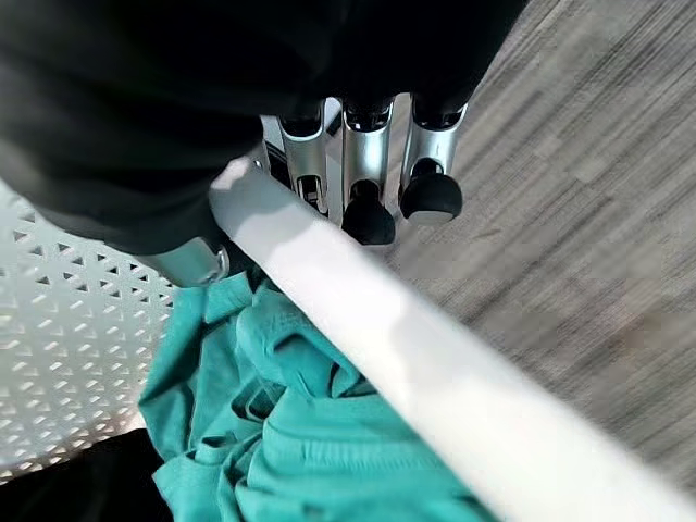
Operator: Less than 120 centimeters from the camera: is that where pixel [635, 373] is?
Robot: Yes
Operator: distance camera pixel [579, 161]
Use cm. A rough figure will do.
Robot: It's roughly 70 centimeters from the lens.
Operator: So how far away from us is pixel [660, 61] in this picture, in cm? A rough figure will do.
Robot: Depth: 64 centimeters.
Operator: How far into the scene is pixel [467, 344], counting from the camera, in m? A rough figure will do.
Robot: It's 0.07 meters away.
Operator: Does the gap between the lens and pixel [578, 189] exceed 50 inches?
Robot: No
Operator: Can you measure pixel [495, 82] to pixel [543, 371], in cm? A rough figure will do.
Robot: ~71 centimeters
